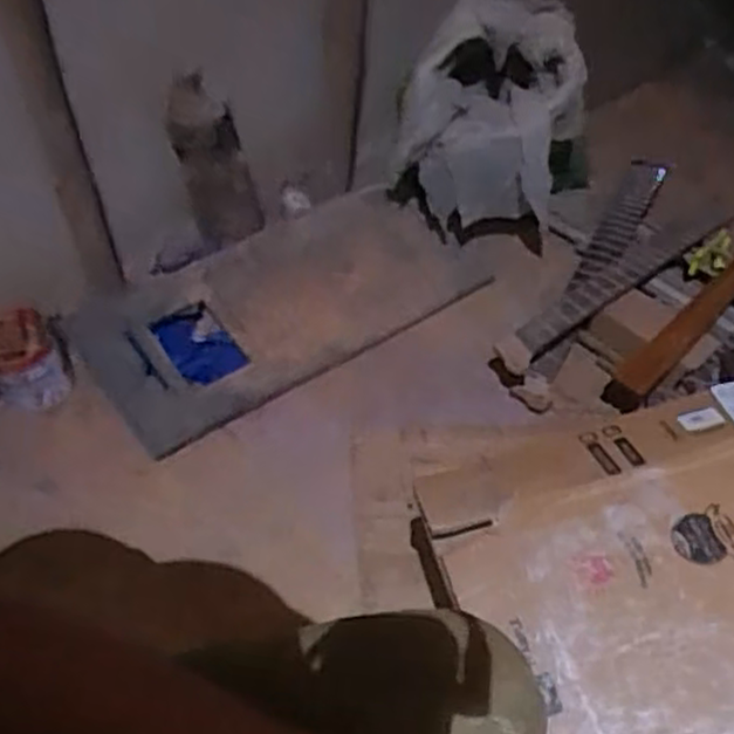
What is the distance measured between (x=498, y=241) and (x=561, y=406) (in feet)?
1.101

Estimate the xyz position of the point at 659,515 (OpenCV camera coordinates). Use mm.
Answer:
(255, 129, 719)

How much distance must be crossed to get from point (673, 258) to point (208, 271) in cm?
74.2

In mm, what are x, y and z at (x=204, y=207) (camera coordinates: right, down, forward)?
(-235, -232, 1493)

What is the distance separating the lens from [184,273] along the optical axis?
1.481m

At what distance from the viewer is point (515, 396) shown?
1334 mm

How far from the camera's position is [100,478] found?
4.332 feet

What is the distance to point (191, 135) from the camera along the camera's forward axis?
1.462 metres

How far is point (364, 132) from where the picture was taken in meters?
1.594

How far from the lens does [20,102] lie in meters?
1.293

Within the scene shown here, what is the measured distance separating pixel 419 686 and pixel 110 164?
1.204 m

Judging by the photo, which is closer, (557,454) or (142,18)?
(557,454)

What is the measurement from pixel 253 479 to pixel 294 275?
37.5cm

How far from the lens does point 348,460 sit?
1294 mm

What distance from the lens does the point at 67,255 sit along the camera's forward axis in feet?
4.630

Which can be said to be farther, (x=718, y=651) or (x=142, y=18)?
(x=142, y=18)

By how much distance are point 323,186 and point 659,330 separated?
0.653m

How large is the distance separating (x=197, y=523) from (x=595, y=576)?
0.715 meters

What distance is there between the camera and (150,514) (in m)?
1.283

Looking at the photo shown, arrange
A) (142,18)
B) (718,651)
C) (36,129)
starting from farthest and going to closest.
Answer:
1. (142,18)
2. (36,129)
3. (718,651)

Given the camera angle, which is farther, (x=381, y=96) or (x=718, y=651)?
(x=381, y=96)

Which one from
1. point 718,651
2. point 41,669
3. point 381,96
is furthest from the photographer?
point 381,96

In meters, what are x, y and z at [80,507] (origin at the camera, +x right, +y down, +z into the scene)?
(-0.384, 0.205, 1.292)
